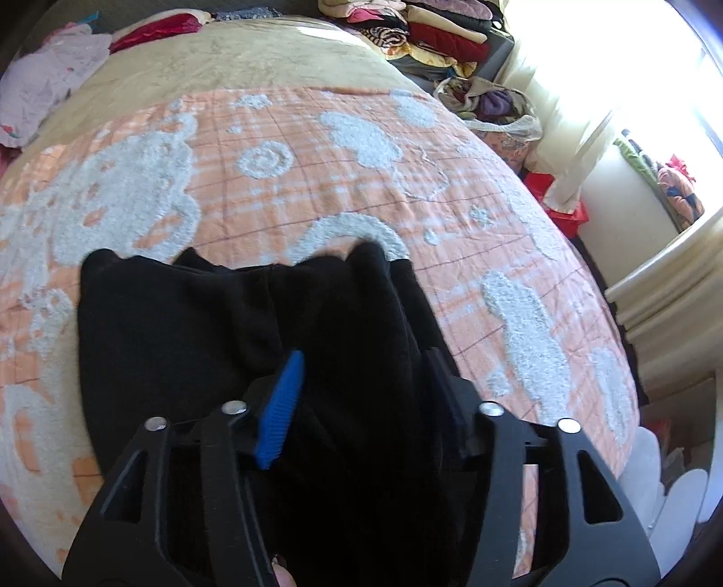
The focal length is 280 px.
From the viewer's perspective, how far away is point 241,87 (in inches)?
13.88

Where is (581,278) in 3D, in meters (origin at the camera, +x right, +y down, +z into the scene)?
(0.317, -0.013, 0.310)

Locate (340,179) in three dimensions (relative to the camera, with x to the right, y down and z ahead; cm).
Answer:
(-2.1, -11.0, 26.9)

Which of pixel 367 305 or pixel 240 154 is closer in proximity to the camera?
pixel 367 305

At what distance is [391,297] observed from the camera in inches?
5.62

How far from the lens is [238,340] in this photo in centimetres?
13.4

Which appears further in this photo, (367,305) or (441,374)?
(367,305)

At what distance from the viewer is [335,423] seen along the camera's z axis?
12.6cm

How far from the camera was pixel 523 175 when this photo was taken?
123.4 centimetres

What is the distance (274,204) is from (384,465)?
0.218 m

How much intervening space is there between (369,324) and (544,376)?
0.194 metres

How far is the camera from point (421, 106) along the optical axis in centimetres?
44.4

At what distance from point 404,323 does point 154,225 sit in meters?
0.222

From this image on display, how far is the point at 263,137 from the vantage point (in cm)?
28.4

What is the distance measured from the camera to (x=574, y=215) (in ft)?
3.446

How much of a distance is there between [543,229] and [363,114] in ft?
1.051

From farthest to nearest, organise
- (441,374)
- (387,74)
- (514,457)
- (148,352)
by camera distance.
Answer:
(387,74), (148,352), (441,374), (514,457)

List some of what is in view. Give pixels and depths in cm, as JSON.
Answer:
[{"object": "small black garment", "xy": [190, 334], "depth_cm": 12.9}]
